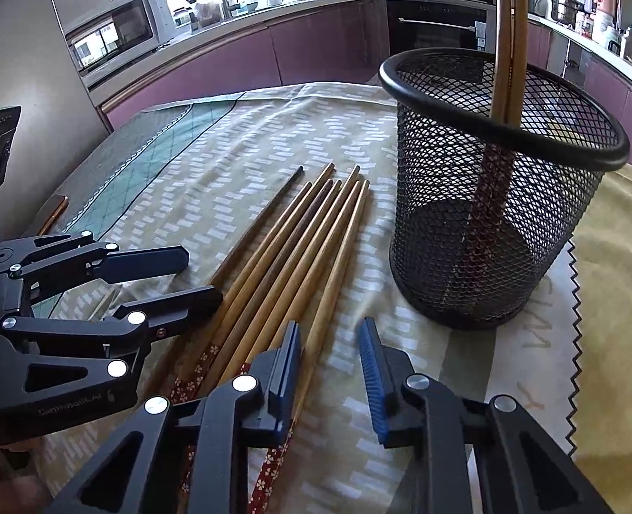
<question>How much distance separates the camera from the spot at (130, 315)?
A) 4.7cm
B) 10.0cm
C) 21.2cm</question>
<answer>B) 10.0cm</answer>
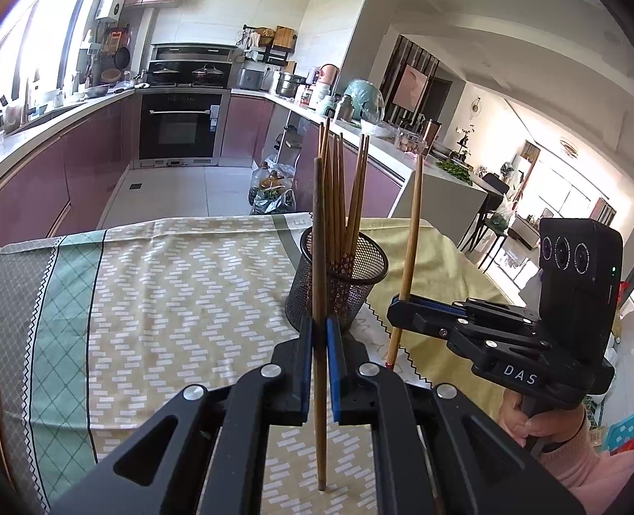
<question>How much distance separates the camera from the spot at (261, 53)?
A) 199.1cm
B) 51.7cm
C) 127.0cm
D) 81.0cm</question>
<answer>A) 199.1cm</answer>
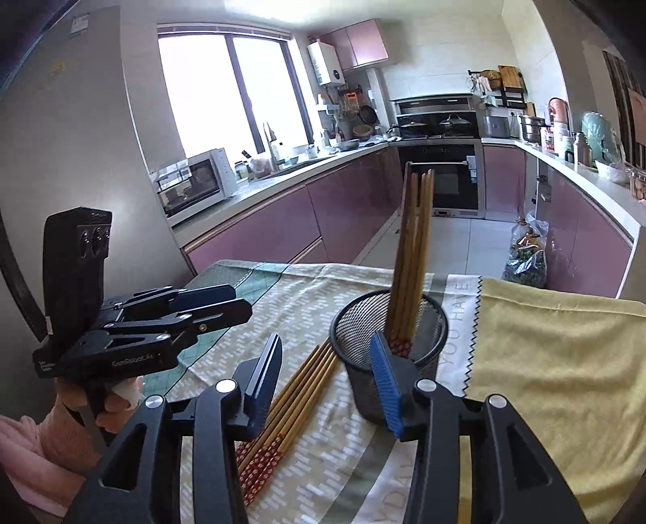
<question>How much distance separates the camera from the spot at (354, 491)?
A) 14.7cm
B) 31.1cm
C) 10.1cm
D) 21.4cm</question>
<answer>A) 14.7cm</answer>
